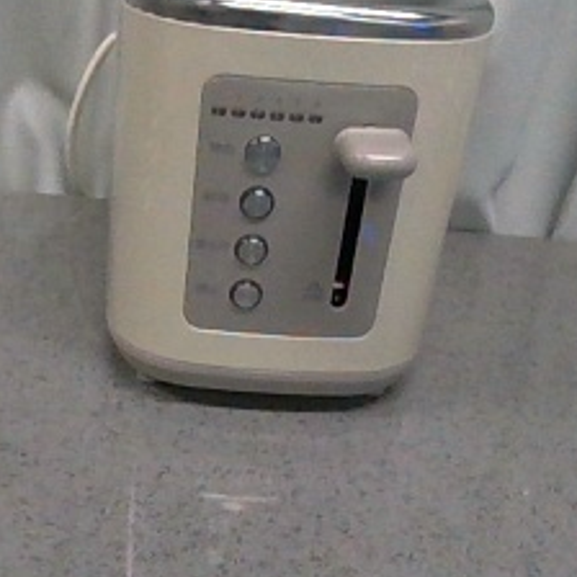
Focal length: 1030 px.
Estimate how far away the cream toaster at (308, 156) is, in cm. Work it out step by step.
Real size ≈ 14.4 cm
Opposite edges: (115, 142), (457, 168)
Size in pixels = √((457 − 115)² + (168 − 142)²) = 343 px
Depth = focal length × real size / size in pixels = 1030 × 14.4 / 343 = 43.2 cm
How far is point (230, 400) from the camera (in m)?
0.505
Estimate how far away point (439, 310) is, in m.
0.609
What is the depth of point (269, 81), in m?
0.403
